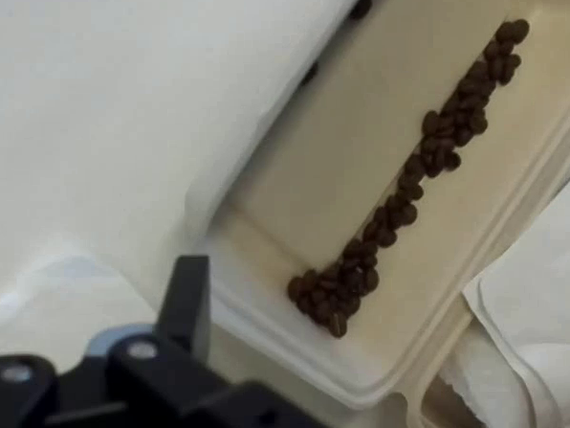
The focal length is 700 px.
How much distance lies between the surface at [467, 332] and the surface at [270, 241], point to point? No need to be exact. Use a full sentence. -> The distance from the surface at [467, 332] to the surface at [270, 241] is 4 inches.
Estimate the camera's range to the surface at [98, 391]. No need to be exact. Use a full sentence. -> From the viewpoint of this photo, the surface at [98, 391] is 4 inches away.
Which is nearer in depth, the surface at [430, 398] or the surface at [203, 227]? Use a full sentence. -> Comparing how far the surface at [430, 398] and the surface at [203, 227] are from the camera, the nearer is the surface at [203, 227].
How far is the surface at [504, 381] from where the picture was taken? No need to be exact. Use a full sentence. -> From the viewpoint of this photo, the surface at [504, 381] is 13 inches away.
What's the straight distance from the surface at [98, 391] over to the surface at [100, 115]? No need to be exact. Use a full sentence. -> The surface at [100, 115] lies at a distance from the surface at [98, 391] of about 7 inches.
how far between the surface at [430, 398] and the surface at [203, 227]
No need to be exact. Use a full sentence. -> The surface at [430, 398] and the surface at [203, 227] sit about 5 inches from each other.
